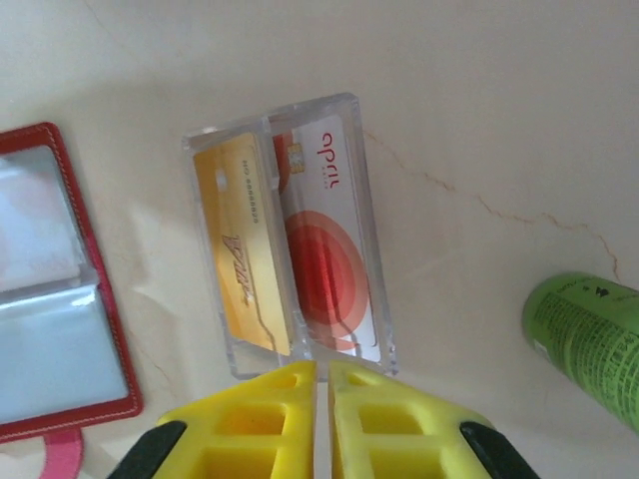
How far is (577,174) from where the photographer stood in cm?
19.2

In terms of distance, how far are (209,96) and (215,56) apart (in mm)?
19

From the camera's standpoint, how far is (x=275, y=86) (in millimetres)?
188

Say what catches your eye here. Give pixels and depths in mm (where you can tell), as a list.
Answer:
- gold card (241, 258): 169 mm
- clear plastic box (290, 235)
- green bottle (590, 339): 153 mm
- card holder (50, 299): 197 mm

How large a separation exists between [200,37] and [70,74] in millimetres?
66

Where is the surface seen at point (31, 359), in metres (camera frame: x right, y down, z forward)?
(-0.148, 0.062, 0.201)

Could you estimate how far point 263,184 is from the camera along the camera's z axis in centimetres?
14.7

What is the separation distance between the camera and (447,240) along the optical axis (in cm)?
19.8

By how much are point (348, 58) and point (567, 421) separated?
22.3cm

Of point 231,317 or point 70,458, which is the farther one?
point 70,458

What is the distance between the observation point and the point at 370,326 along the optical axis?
0.144 metres

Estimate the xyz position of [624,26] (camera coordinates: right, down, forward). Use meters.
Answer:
(0.143, -0.100, 0.182)

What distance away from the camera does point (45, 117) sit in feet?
0.630

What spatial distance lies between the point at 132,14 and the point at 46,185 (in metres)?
0.092

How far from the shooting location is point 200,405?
0.226ft

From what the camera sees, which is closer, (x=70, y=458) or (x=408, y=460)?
(x=408, y=460)

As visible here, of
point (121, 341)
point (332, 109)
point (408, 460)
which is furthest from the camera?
point (121, 341)

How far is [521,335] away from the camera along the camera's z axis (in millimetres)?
204
